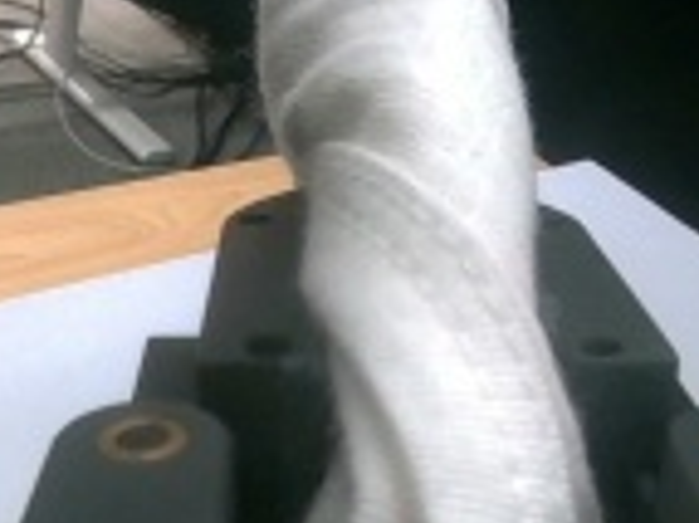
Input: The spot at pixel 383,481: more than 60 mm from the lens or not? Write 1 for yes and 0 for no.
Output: 1
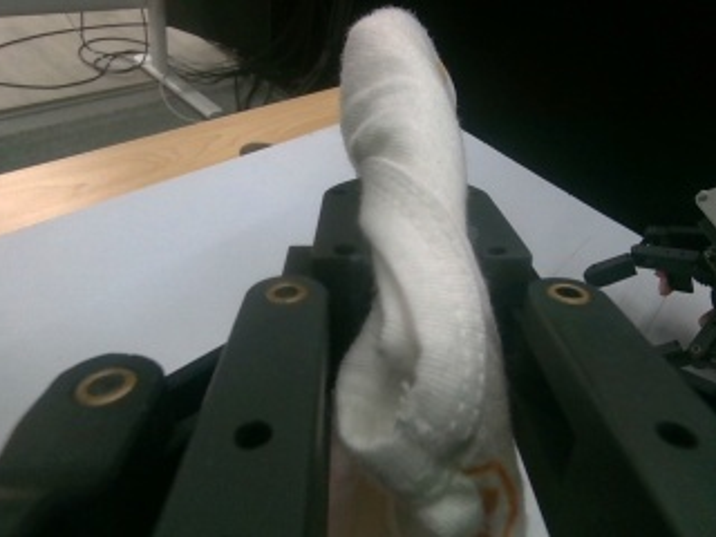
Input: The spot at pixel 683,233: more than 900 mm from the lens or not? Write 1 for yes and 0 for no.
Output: 0
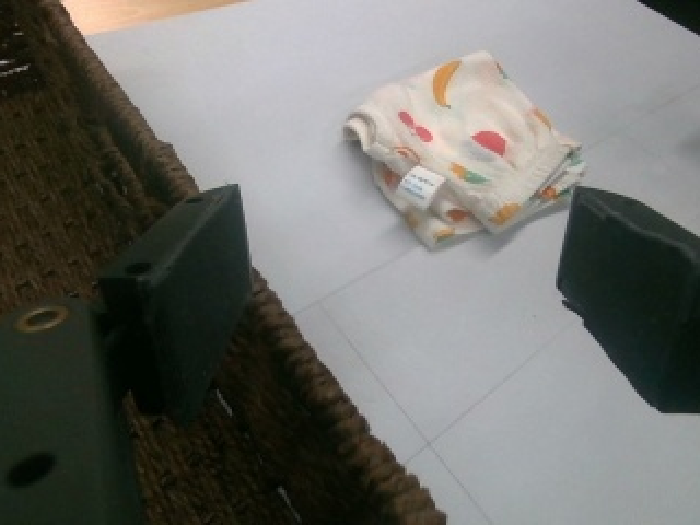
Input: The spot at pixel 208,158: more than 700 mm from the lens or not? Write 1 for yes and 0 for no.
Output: 0
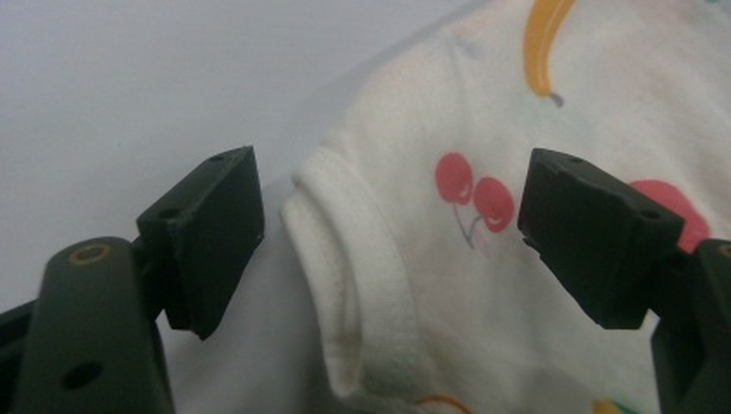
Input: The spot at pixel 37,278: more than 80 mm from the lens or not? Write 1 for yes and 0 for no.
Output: 1
